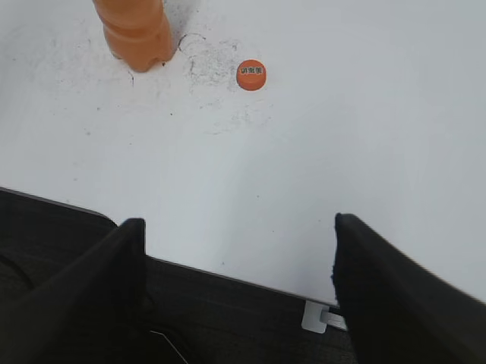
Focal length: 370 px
The z-distance from the camera to the cap is 34.9 centimeters.
The width of the cap is 2.8 centimeters.
